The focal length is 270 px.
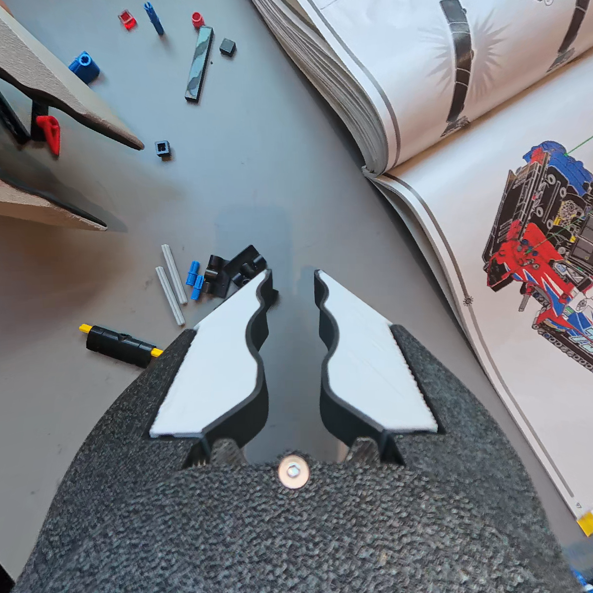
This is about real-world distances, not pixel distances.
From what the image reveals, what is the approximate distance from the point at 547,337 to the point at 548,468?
83 mm

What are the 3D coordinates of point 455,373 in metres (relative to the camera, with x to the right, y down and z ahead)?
(0.102, 0.050, 0.171)

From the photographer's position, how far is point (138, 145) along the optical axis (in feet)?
0.463

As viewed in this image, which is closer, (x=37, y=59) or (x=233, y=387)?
(x=233, y=387)

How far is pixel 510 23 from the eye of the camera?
0.126 metres

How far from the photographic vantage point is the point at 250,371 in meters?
0.077

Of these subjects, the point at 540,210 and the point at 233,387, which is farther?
the point at 540,210

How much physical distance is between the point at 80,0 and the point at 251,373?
0.271 metres

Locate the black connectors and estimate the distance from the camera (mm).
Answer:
(232, 273), 169 mm

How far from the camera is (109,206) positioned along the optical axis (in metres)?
0.174

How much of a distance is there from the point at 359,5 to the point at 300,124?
2.35 inches

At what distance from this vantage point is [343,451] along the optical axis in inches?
6.66

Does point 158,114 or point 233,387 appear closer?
point 233,387

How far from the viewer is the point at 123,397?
69 mm

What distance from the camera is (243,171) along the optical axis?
17.5cm

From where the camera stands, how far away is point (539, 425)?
0.168 meters

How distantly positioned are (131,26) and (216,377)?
238 mm

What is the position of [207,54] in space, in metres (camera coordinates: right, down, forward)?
(-0.058, -0.156, 0.176)
